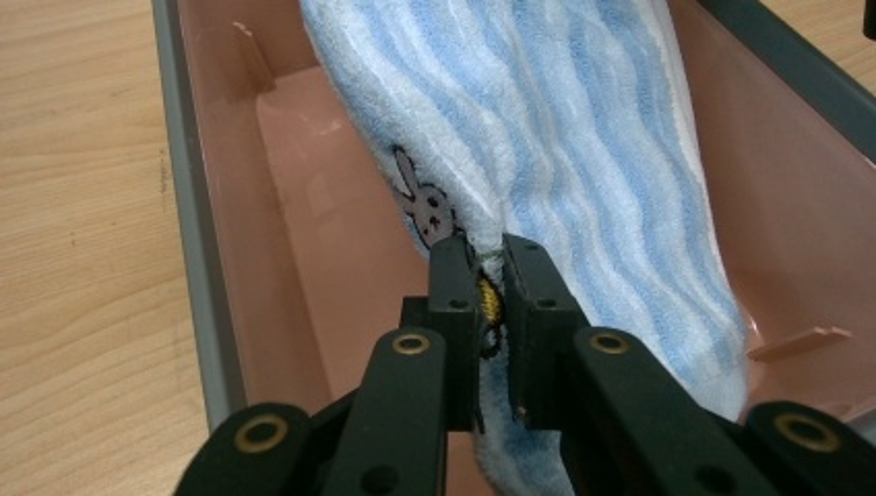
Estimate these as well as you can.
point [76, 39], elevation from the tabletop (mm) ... 0
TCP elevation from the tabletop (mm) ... 81
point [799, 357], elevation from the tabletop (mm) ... 17
